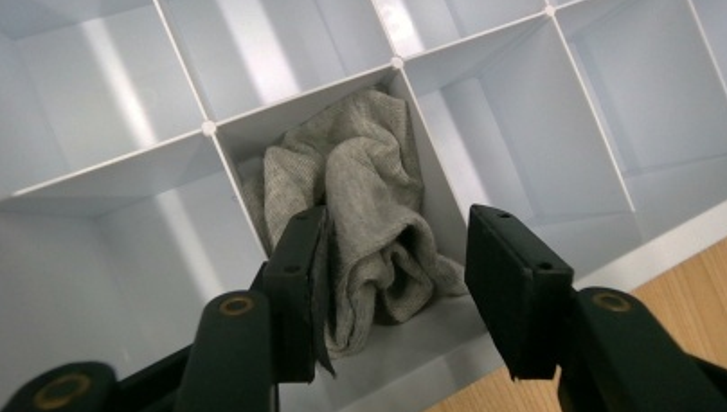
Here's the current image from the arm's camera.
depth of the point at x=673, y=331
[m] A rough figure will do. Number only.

0.20

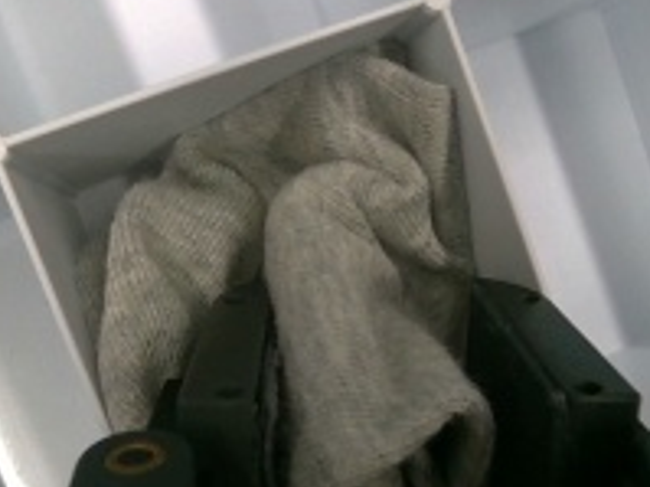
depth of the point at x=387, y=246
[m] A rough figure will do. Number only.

0.09

